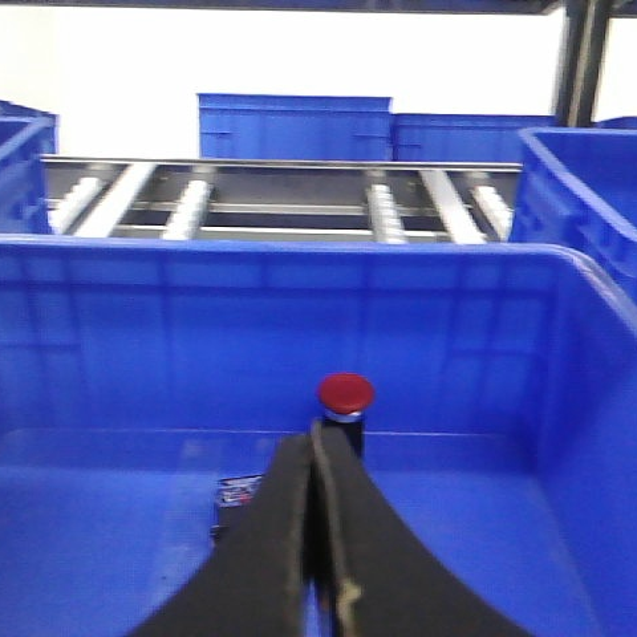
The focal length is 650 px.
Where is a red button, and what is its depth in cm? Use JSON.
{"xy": [347, 392], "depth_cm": 43.6}
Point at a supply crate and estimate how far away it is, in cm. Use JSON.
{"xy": [74, 385], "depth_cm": 48.9}
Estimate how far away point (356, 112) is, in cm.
141.6
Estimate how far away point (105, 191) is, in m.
1.035
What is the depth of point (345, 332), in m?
0.464
